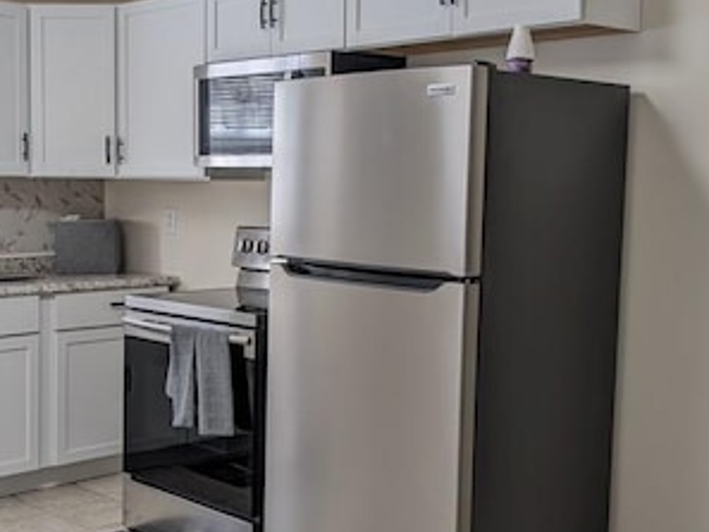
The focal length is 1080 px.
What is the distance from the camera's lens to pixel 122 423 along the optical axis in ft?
14.6

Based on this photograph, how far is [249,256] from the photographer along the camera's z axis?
431 centimetres

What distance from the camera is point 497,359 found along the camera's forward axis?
296 cm

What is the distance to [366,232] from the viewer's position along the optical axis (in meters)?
3.05

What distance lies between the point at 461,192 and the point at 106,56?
2.45 m

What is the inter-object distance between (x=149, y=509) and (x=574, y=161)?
2.03 meters

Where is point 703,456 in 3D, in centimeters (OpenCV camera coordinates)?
(101, 56, 330)

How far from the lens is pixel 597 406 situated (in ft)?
11.0

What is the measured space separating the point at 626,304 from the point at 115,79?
2480 millimetres

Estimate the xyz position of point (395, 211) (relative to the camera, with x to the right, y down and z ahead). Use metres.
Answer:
(0.11, -0.15, 2.98)

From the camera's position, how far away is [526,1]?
329 centimetres

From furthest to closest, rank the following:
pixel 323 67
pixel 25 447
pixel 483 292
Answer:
pixel 25 447
pixel 323 67
pixel 483 292

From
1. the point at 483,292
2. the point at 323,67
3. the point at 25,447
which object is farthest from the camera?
the point at 25,447

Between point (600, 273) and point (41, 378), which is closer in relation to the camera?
point (600, 273)

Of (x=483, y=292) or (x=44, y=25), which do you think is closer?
(x=483, y=292)

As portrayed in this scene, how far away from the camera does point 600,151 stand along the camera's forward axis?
3247mm

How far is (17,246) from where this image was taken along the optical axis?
197 inches

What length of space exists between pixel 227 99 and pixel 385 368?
5.15 feet

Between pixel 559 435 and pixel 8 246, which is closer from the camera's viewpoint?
pixel 559 435

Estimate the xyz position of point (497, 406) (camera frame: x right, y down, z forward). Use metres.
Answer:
(0.38, 0.38, 2.98)

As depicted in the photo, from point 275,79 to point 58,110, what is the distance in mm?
1269

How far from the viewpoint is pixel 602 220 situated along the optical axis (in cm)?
329

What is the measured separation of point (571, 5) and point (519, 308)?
0.89 metres
